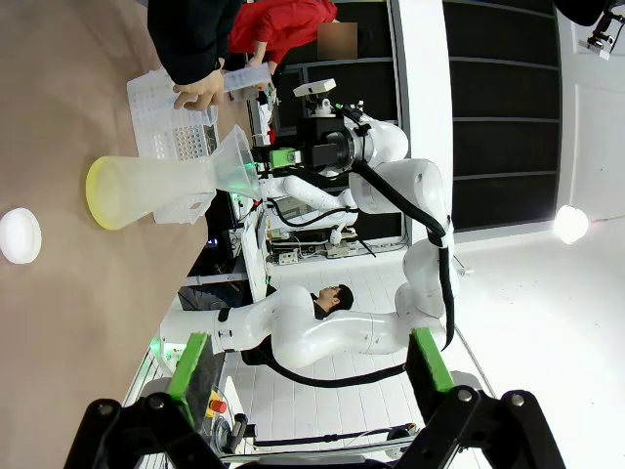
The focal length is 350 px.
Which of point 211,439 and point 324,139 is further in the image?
point 211,439

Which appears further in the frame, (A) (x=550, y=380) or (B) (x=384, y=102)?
(B) (x=384, y=102)

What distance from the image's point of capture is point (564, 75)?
4.097 meters

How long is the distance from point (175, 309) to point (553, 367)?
10.918 ft

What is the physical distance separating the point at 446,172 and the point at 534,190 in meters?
1.779

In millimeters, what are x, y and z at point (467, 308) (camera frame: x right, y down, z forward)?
(1770, 767, 3692)

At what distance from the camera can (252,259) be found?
6.849 feet

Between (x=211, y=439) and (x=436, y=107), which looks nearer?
(x=211, y=439)

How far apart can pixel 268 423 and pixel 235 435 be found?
6.134 ft

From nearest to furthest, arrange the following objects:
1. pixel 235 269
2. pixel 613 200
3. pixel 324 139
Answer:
pixel 324 139 → pixel 235 269 → pixel 613 200

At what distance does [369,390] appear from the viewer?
2.893 m

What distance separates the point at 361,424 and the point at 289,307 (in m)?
2.215

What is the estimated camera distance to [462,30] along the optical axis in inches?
152.08

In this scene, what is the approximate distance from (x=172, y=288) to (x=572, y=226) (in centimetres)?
316.2

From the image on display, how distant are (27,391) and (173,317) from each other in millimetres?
629

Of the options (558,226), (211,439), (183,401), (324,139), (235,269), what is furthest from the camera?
(558,226)

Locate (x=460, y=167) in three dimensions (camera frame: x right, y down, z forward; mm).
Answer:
(2145, -1045, 4698)

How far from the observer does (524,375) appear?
265.0cm

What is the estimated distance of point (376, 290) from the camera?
426.3 centimetres

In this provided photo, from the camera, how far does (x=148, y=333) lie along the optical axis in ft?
1.721

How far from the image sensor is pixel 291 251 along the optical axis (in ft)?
16.664

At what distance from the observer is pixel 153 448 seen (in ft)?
0.291

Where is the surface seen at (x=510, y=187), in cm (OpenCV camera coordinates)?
(310.9, -83.1, 487.8)
